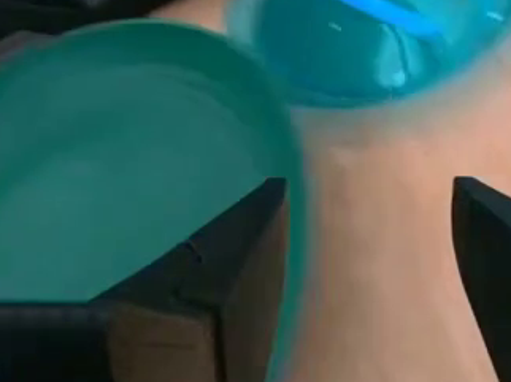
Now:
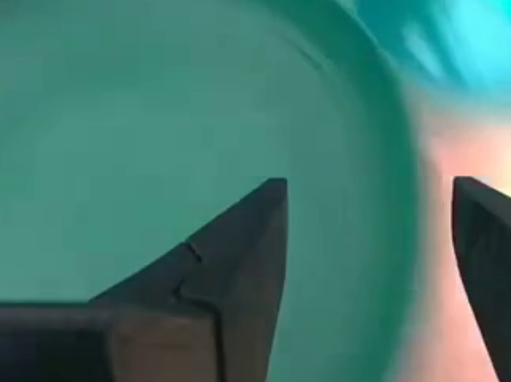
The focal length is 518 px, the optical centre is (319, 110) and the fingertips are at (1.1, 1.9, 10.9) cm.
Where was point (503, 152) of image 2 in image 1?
[404, 148]
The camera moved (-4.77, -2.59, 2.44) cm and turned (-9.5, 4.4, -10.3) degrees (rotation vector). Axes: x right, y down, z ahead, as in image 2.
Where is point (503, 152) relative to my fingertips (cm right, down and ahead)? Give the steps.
Match in image 1: (404, 148)
Lens distortion: small
Without the rotation = (404, 148) rotated by (9.5, -4.4, 10.3) degrees = (363, 73)
Disparity in x = 363 - 503 = -140 px
Pixels from centre = 363 - 319 = 44 px
Depth = (focal length * move right - pixels from centre * move ahead) / disparity = (518 * (-4.77) - 44 * 2.44) / (-140) = (-2470.86 - 107.36) / (-140) = -2578.22 / (-140) = 18.4 cm
Right of the camera = (x - centre x) * depth / focal length = (503 - 319) * 18.4 / 518 = 6.5 cm
Down from the camera = (y - centre y) * depth / focal length = (152 - 110) * 18.4 / 518 = 1.5 cm
Offset = (right, down, depth) - fingertips = (6.5, 1.5, 18.4) - (1.1, 1.9, 10.9) = (5.4, -0.4, 7.5) cm
If I closed now, would that point be between the fingertips? no
